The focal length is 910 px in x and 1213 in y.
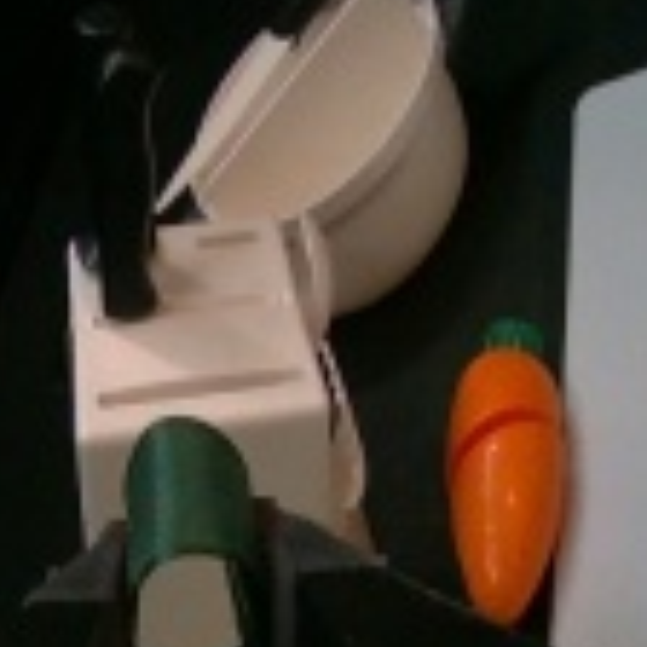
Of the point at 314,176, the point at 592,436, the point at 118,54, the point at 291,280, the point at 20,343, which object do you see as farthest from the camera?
the point at 20,343

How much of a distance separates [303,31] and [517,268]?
131mm

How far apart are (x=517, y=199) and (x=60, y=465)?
24.8 centimetres

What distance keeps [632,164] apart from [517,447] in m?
0.126

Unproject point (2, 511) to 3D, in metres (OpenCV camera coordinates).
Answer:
(-0.175, 0.077, 0.474)

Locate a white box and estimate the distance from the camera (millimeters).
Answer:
[216, 361], 238 millimeters

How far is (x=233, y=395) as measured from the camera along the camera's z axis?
23.3 cm

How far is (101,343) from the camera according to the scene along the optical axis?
0.781 feet

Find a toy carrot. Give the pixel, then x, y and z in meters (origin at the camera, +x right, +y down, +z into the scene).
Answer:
(505, 476), at (0.055, 0.036, 0.291)

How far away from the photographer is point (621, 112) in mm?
395

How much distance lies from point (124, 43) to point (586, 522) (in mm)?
189

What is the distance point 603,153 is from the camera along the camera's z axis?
15.30 inches

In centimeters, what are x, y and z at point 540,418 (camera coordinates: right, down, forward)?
(6.8, 2.3, 30.1)

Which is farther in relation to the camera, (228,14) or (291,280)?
(228,14)

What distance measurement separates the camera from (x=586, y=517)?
0.312 metres

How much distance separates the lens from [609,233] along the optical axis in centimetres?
36.6

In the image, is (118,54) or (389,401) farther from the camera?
(389,401)

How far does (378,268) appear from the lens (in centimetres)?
38.4

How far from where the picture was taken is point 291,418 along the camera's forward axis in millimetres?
233

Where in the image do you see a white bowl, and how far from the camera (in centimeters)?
(343, 129), 39.9 centimeters
